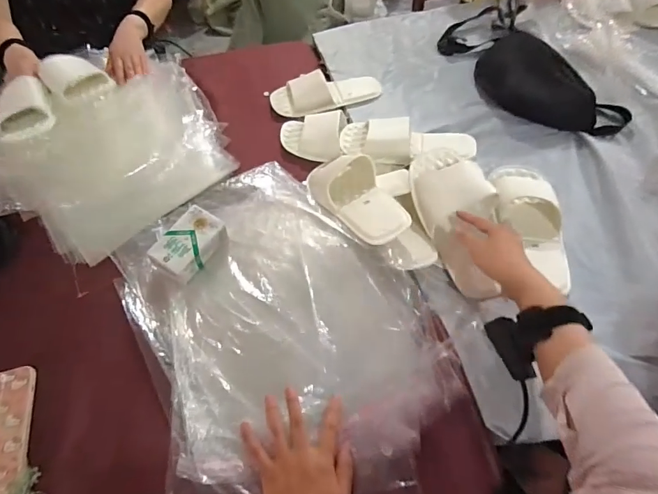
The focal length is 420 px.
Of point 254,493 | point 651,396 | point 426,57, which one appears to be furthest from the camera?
point 426,57

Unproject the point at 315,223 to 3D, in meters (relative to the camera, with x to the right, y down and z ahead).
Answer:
(-0.023, -0.036, 0.629)

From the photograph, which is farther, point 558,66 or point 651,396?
point 558,66

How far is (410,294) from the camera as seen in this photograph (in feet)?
1.895

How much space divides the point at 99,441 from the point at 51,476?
5.7 centimetres

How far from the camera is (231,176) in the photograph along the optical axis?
71.8 cm

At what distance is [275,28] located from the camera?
1.296m

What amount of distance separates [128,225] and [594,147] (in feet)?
2.578

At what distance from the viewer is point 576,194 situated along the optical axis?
27.54 inches

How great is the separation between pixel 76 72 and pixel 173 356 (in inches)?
21.87

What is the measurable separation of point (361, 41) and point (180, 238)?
2.116 ft

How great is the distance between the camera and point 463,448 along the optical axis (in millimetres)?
495

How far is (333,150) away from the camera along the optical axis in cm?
73.8

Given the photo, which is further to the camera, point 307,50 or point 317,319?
point 307,50

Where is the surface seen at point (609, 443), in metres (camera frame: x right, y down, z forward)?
(0.221, 0.156, 0.359)

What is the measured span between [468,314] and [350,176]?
0.281 meters

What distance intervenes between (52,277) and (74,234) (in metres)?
0.080

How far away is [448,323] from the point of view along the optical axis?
60.1cm

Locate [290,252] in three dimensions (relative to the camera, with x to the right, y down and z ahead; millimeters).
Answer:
(-59, 7, 602)

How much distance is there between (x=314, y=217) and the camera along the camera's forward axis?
24.97 inches

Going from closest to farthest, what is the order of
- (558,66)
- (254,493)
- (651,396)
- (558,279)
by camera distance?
(254,493), (651,396), (558,279), (558,66)

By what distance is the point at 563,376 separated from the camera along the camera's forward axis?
404 mm

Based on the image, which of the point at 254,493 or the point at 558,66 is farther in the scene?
the point at 558,66
